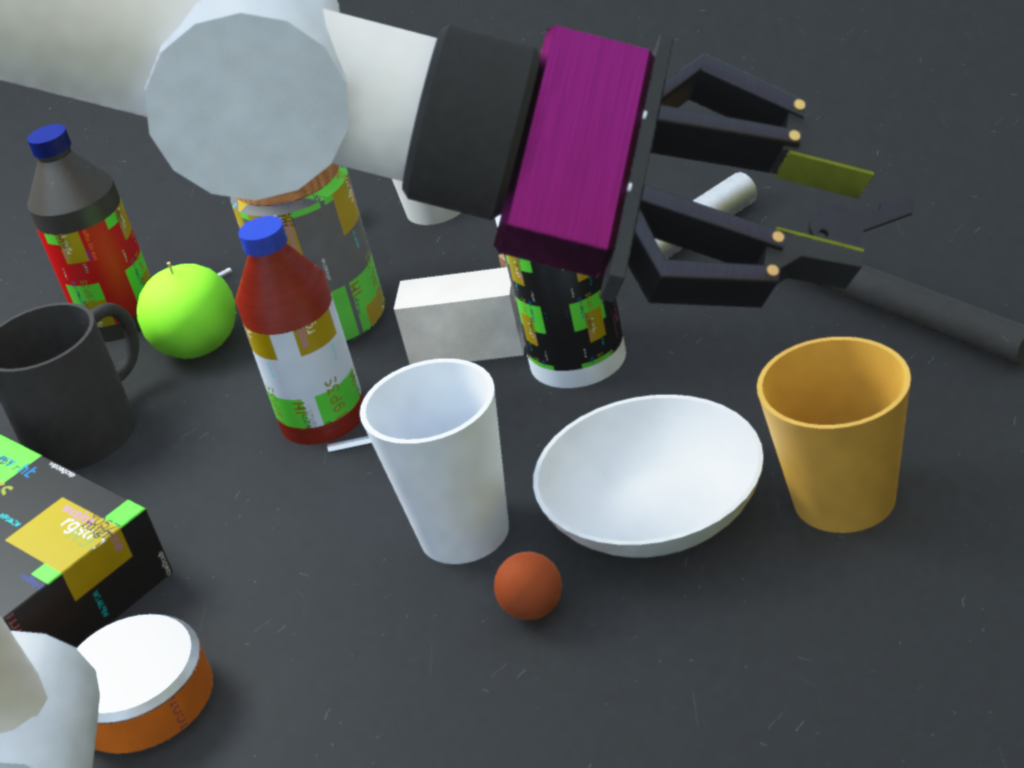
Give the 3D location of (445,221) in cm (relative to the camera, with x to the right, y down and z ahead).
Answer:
(-5.6, -13.7, 135.5)

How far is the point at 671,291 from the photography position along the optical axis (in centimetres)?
62.1

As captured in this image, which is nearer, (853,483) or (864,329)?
(853,483)

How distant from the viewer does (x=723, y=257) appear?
0.640 m

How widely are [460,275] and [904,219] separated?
34.0cm

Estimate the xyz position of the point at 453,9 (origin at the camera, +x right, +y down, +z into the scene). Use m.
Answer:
(-0.062, -0.399, 1.719)

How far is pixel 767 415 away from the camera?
92.9cm

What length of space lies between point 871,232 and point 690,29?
42.9 centimetres

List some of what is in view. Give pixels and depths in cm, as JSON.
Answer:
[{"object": "cup", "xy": [839, 457], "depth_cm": 91.4}, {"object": "ball", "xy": [527, 585], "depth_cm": 92.8}]

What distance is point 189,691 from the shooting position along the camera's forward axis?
926 millimetres

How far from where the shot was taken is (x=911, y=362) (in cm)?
107.9

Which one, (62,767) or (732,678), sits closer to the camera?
(62,767)

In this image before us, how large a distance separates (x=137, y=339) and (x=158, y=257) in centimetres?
19.9

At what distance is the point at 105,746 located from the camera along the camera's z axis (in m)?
0.923

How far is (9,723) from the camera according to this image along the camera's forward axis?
27.99 inches

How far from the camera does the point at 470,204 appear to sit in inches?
24.63

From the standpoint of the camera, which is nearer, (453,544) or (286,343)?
(453,544)

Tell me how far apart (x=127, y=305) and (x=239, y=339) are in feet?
0.329
